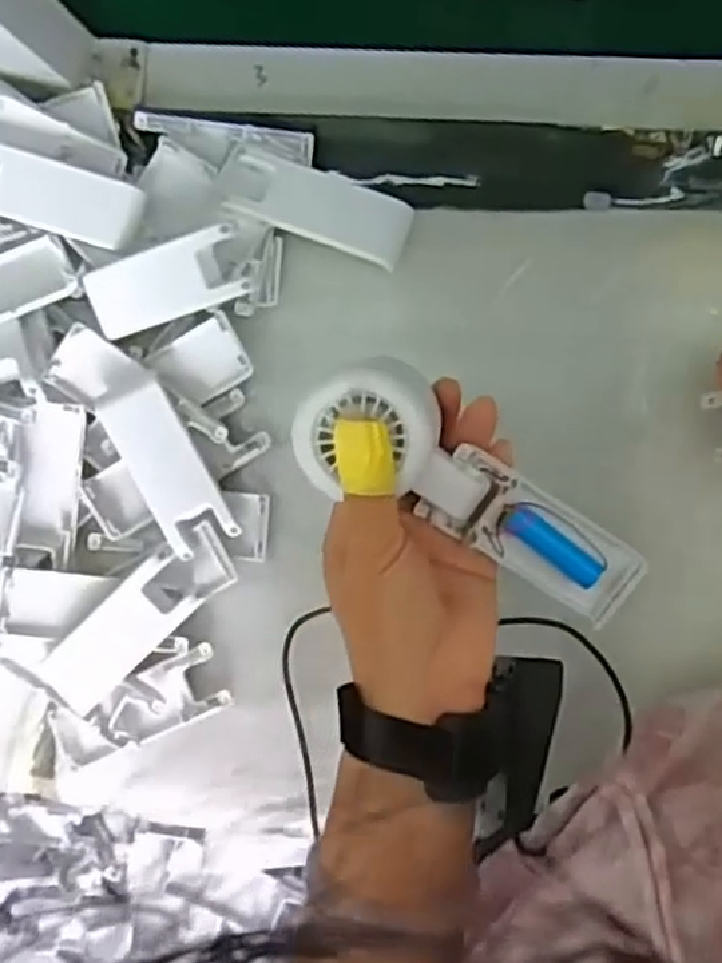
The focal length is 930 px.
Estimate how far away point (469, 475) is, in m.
0.38
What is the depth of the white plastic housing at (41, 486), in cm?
52.7
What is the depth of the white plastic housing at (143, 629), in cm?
53.0
